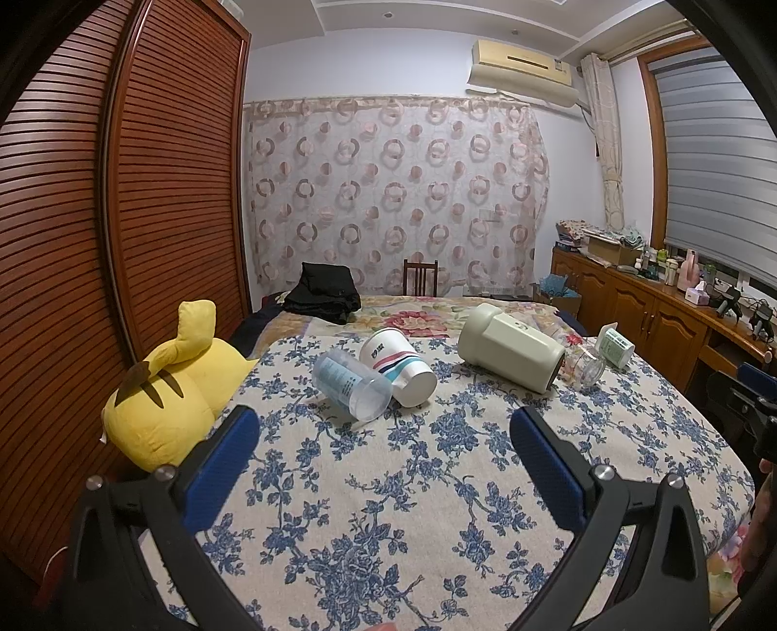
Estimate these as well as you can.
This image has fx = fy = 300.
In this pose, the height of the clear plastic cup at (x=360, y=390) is 5.3 centimeters.
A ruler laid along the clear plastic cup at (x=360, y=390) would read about 9.6 centimeters.
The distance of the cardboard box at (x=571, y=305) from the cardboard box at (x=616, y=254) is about 49.3 centimeters.
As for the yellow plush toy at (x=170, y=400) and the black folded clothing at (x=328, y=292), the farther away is the black folded clothing.
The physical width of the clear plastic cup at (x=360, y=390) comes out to 5.1 centimeters.
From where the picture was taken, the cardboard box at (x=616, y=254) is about 139.2 centimeters away.
